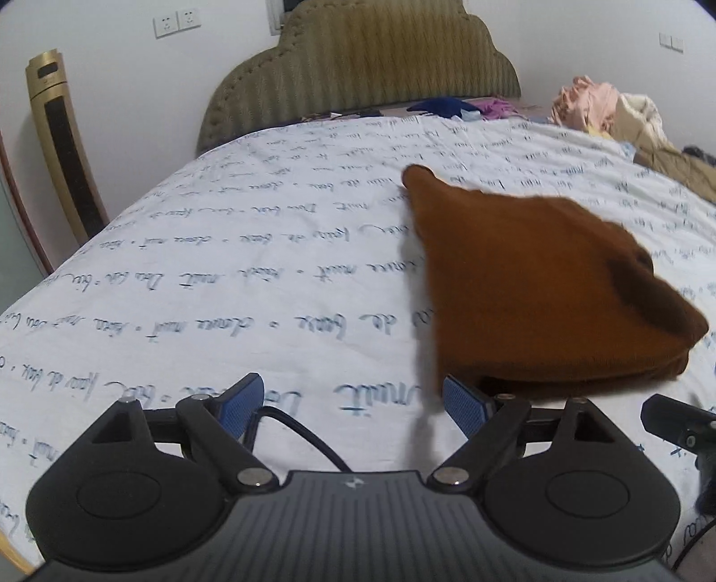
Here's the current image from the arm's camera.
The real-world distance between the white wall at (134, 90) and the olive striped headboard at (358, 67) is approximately 0.937 m.
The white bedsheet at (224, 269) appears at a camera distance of 0.305 m.
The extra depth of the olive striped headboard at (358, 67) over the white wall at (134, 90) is 0.405 m.
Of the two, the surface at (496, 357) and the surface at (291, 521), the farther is the surface at (496, 357).
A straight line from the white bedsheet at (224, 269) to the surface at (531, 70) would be 2.586 m long.
